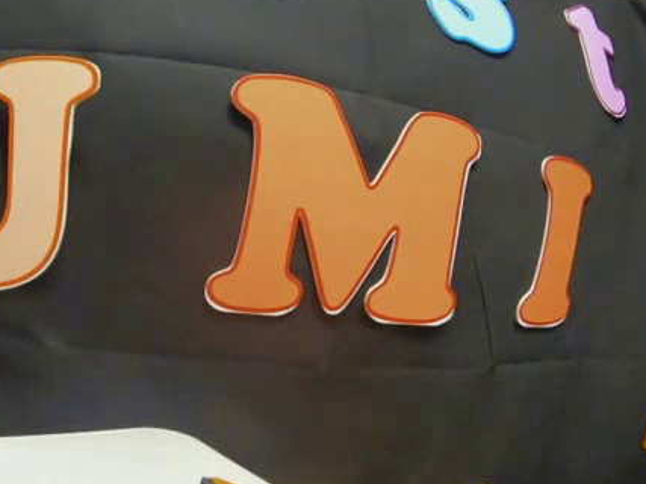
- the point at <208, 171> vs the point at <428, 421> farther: the point at <428, 421>
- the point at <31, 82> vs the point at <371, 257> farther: the point at <371, 257>
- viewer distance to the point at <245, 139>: 0.57m
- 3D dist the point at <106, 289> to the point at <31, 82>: 0.30m
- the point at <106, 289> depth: 0.53m
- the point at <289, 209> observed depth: 0.60m
